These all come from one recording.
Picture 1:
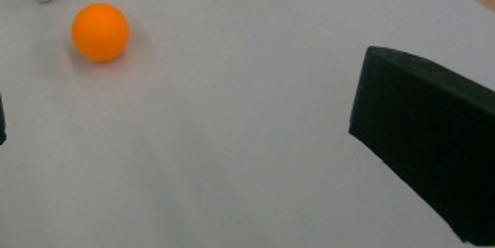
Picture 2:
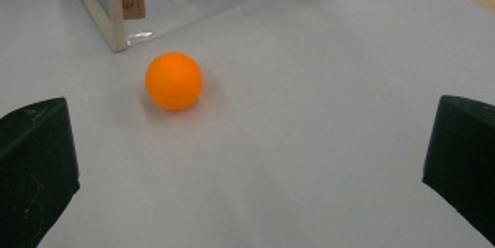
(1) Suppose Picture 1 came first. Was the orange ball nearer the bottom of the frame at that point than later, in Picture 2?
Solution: No.
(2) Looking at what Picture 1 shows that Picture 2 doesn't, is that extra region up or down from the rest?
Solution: Down.
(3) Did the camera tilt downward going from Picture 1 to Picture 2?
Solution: No.
